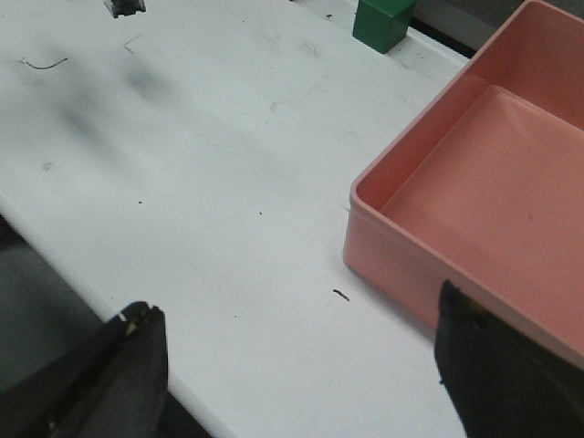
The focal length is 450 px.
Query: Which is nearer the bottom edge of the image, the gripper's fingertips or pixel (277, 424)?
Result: Pixel (277, 424).
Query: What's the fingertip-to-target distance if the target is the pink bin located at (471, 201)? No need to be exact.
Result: ~352 millimetres.
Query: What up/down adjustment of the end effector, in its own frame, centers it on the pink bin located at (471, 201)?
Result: 71 millimetres down.
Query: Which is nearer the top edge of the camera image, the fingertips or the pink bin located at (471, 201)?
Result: The pink bin located at (471, 201).
